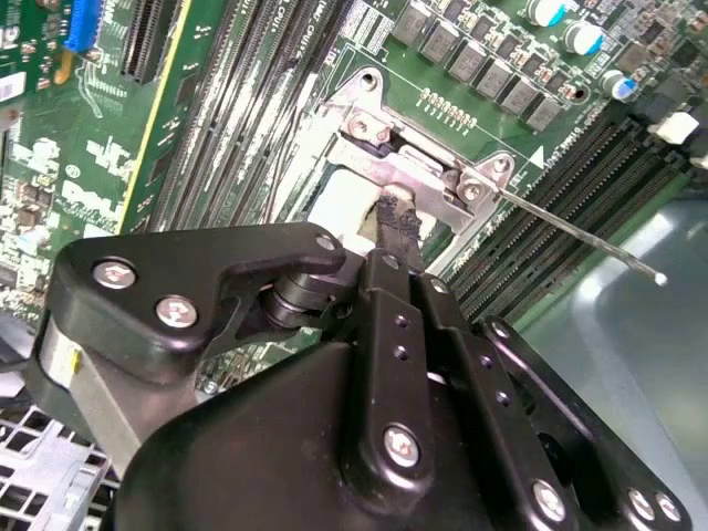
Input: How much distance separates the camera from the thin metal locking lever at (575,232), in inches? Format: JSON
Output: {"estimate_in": 4.7}
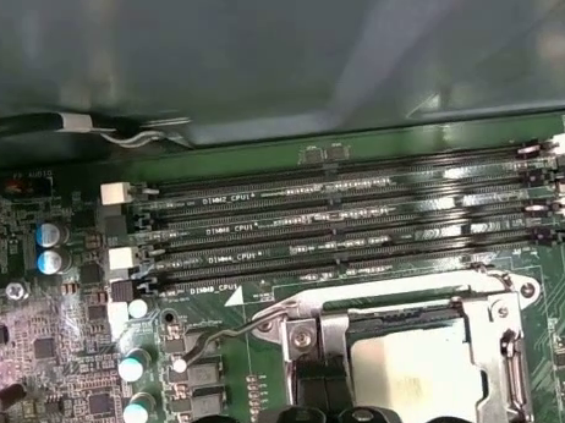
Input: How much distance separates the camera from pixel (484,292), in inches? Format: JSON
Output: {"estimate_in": 6.6}
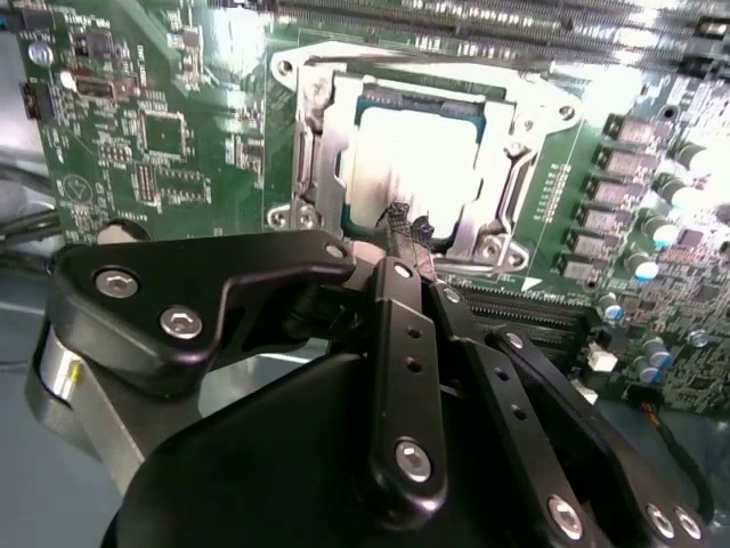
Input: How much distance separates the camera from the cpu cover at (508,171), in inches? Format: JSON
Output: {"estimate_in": 6.1}
